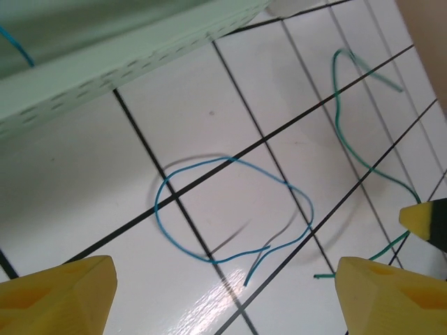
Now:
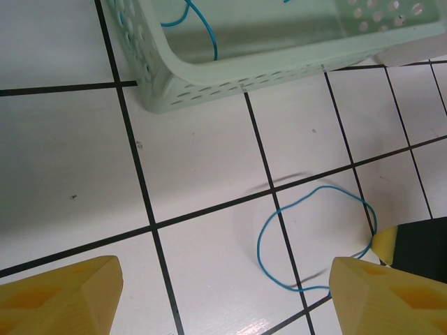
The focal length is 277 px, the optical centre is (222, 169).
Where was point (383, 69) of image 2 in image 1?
[279, 23]
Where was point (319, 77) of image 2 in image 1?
[206, 48]
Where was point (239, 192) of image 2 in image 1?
[133, 211]
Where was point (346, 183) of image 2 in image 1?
[260, 160]
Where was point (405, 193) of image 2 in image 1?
[324, 152]
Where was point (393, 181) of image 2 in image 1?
[310, 143]
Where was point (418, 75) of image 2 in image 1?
[317, 22]
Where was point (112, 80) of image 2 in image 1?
out of view
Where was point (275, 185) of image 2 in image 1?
[177, 188]
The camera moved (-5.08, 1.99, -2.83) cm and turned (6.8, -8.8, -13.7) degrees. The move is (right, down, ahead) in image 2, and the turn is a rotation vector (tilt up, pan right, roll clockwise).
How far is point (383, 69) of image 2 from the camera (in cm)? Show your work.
In image 1: (279, 23)
Lens distortion: small
Corrected for the turn = (279, 23) rotated by (-6.8, 8.8, 13.7) degrees = (350, 78)
Parallax in x = 350 − 383 = -33 px
Pixels from centre = 350 − 222 = 128 px
Depth = (focal length × move right − pixels from centre × move ahead) / parallax = (277 × (-5.08) − 128 × (-2.83)) / (-33) = (-1407.16 − (-362.24)) / (-33) = -1044.92 / (-33) = 31.7 cm
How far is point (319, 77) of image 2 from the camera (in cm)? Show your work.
In image 1: (206, 48)
Lens distortion: small
Corrected for the turn = (206, 48) rotated by (-6.8, 8.8, 13.7) degrees = (272, 89)
Parallax in x = 272 − 319 = -47 px
Pixels from centre = 272 − 222 = 50 px
Depth = (focal length × move right − pixels from centre × move ahead) / parallax = (277 × (-5.08) − 50 × (-2.83)) / (-47) = (-1407.16 − (-141.5)) / (-47) = -1265.66 / (-47) = 26.9 cm
